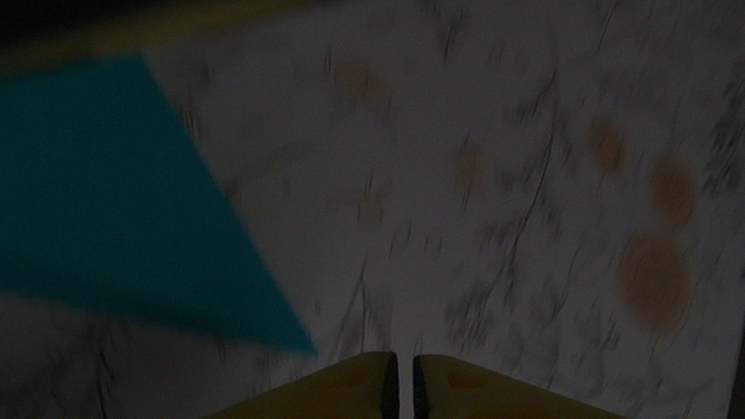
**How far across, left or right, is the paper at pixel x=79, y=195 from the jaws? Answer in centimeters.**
7.7 to the left

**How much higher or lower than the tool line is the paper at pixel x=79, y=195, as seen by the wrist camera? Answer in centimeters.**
1.4 up

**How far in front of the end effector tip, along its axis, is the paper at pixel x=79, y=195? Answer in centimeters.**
4.2

